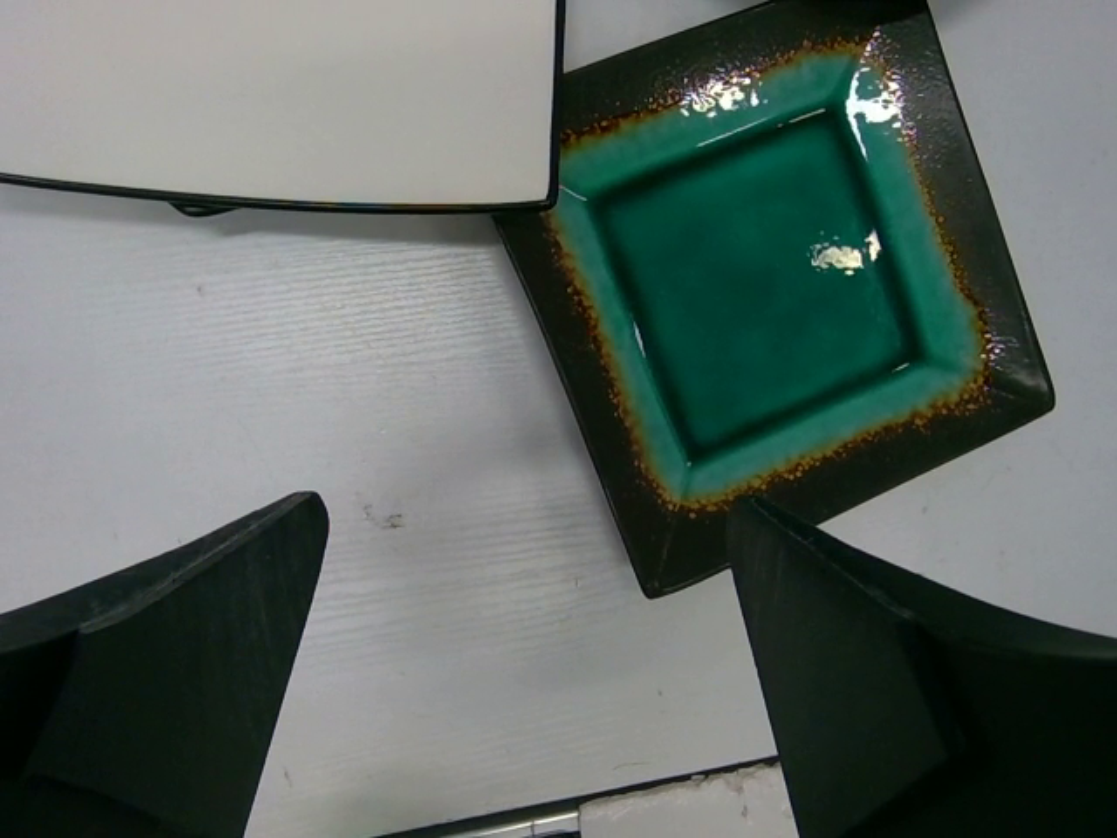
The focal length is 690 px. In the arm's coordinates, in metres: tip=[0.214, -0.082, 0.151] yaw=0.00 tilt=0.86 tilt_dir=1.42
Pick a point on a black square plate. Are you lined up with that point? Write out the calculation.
Black square plate: pixel (768, 262)
Spot straight below the gripper: (480, 456)
Offset right in the picture ≈ 0.120 m
Offset up in the picture ≈ 0.083 m
Picture right, in the arm's axes = (cos(yaw), sin(yaw)) = (cos(0.00), sin(0.00)) = (1.000, 0.000)
Picture up, in the arm's axes = (-sin(yaw), cos(yaw)) = (0.000, 1.000)
Move = offset right * picture right + offset up * picture up = 0.120 * (1.000, 0.000) + 0.083 * (0.000, 1.000) = (0.120, 0.083) m
New position = tip + move = (0.214, -0.082) + (0.120, 0.083) = (0.334, 0.001) m
Length of the move = sqrt(0.120^2 + 0.083^2) = 0.146 m
Lined up (within 0.02 m)? 0.146 >= 0.02, so no
